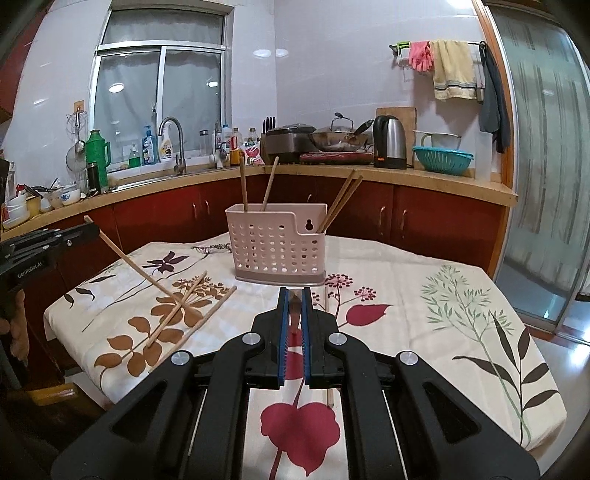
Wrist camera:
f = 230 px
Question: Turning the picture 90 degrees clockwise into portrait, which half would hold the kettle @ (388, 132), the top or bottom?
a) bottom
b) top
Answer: a) bottom

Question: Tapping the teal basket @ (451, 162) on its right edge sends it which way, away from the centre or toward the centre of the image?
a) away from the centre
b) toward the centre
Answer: b) toward the centre

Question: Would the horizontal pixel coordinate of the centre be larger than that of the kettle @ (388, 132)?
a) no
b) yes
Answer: a) no

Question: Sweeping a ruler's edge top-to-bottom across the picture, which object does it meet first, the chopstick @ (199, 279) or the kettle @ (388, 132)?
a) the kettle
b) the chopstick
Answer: a) the kettle

